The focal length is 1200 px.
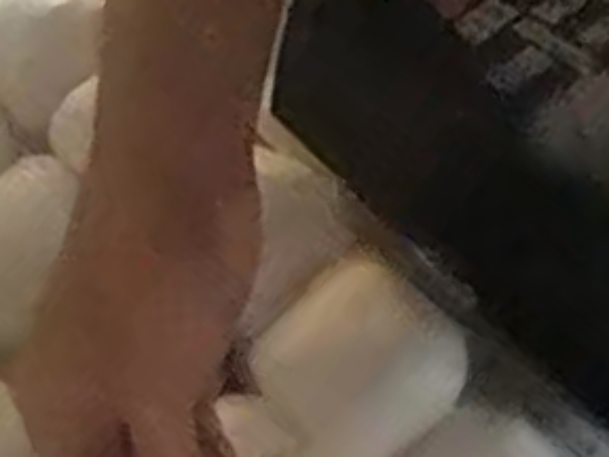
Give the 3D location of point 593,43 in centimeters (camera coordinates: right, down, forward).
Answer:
(9.1, -5.9, 38.4)

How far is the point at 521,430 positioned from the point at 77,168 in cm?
24.0

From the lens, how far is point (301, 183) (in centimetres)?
53.2

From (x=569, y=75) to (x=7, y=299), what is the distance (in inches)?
10.58

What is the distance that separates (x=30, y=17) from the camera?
580 mm

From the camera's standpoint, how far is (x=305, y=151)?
0.531 metres

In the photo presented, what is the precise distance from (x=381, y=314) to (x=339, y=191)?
5.9 centimetres

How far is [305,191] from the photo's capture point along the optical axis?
0.533 meters

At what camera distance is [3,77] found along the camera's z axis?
0.569 m

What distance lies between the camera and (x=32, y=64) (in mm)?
572

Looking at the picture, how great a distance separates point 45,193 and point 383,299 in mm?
164

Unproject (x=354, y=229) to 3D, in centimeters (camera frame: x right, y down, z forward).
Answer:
(2.2, 0.0, 54.1)

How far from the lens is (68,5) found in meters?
0.581

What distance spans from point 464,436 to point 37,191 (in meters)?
0.227

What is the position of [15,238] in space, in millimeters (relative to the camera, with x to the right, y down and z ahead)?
(-130, 4, 536)

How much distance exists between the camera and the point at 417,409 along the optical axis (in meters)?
0.524

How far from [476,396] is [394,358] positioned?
0.063 metres

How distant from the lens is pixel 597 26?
0.379 metres
